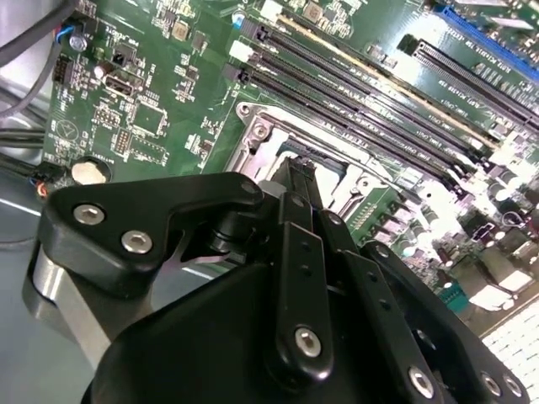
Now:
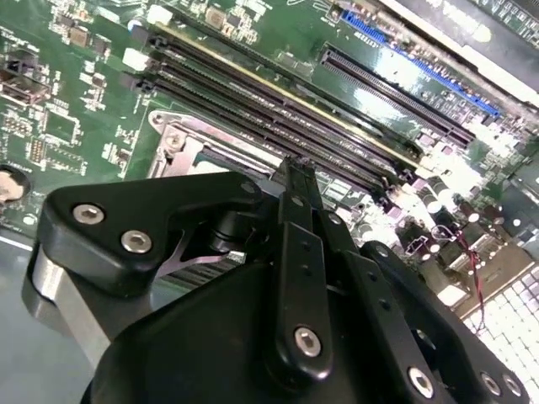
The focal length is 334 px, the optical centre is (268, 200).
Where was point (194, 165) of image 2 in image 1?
[277, 155]
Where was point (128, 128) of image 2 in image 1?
[214, 119]
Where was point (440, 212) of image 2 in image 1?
[506, 200]
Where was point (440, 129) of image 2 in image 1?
[518, 118]
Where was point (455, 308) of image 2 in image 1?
[518, 293]
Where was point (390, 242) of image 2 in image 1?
[454, 230]
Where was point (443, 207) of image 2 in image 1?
[508, 195]
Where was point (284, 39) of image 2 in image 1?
[375, 33]
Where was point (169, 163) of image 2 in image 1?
[252, 153]
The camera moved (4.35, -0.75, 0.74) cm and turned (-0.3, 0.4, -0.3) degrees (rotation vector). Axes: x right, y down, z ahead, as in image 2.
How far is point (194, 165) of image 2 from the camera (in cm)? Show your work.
In image 1: (277, 155)
Lens distortion: small
Without the rotation = (277, 155) rotated by (0.3, -0.4, 0.3) degrees = (275, 153)
Disparity in x = 275 - 194 = 81 px
Pixels from centre = 275 - 268 = 7 px
Depth = (focal length * move right - pixels from centre * move ahead) / disparity = (334 * 4.35 - 7 * 0.74) / 81 = (1452.9 - 5.18) / 81 = 1447.72 / 81 = 17.9 cm
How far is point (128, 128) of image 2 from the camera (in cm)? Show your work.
In image 1: (214, 119)
Lens distortion: small
Without the rotation = (214, 119) rotated by (0.3, -0.4, 0.3) degrees = (212, 117)
Disparity in x = 212 - 128 = 84 px
Pixels from centre = 212 - 268 = -56 px
Depth = (focal length * move right - pixels from centre * move ahead) / disparity = (334 * 4.35 - (-56) * 0.74) / 84 = (1452.9 - (-41.44)) / 84 = 1494.34 / 84 = 17.8 cm
